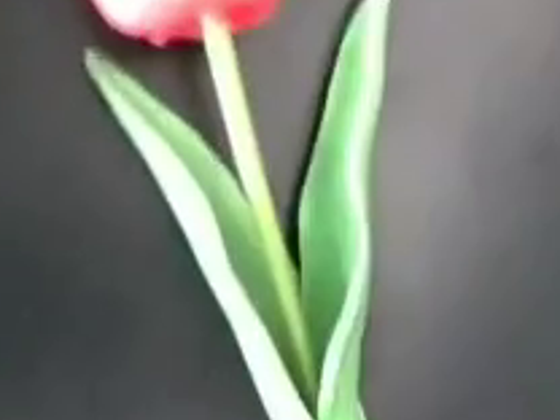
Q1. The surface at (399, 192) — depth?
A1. 0.171 meters

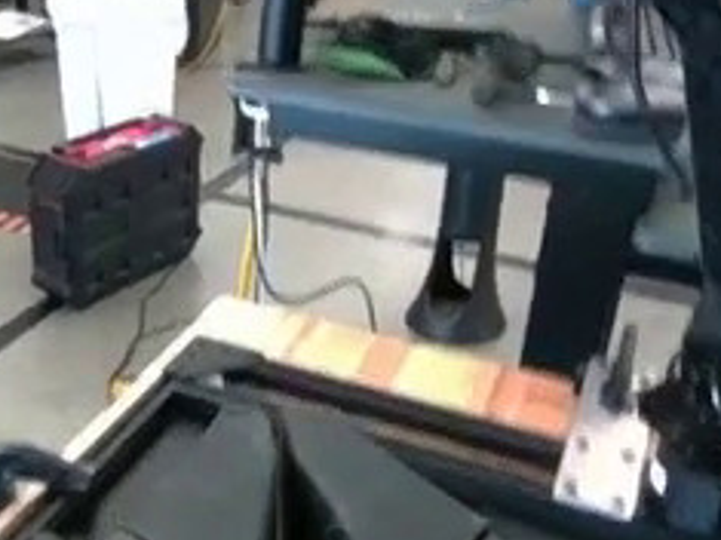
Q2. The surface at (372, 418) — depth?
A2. 0.755 meters

